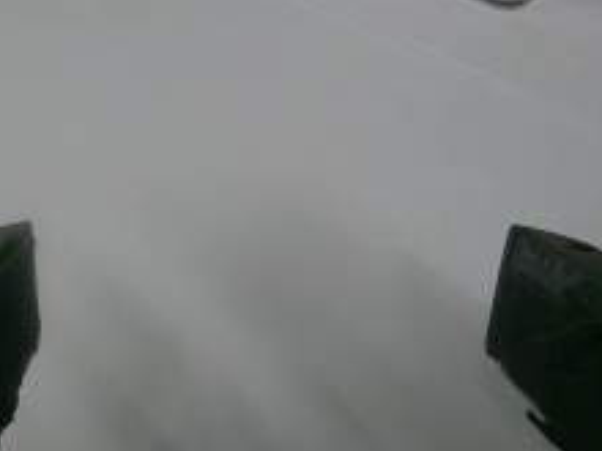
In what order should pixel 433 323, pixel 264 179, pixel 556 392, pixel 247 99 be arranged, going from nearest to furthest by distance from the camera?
pixel 556 392 < pixel 433 323 < pixel 264 179 < pixel 247 99

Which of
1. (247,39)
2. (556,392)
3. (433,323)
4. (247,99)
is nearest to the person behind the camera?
(556,392)

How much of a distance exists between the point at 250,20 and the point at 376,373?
142 mm

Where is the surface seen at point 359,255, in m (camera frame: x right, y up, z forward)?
(0.014, -0.008, 0.158)

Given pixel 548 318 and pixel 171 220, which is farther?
pixel 171 220

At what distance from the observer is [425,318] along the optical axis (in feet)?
0.484

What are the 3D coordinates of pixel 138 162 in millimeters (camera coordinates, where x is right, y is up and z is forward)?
(-49, 19, 176)

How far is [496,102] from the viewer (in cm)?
19.6

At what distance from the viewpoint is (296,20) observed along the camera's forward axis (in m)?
0.222

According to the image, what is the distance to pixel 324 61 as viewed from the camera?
207mm

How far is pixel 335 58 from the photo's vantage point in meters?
0.208

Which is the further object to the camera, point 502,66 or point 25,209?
point 502,66

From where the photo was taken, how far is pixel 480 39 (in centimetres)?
21.5

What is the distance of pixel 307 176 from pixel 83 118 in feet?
0.251

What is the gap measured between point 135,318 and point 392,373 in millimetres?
62

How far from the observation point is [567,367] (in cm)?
8.4

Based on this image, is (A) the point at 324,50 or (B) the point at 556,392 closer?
(B) the point at 556,392

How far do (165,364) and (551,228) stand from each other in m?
0.105

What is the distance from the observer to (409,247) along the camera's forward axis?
0.525 feet

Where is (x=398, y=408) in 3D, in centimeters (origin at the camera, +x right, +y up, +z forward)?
(2.0, -4.0, 13.3)

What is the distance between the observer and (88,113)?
18.8cm

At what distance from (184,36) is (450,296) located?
5.22 inches

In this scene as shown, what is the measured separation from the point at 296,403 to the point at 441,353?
35mm
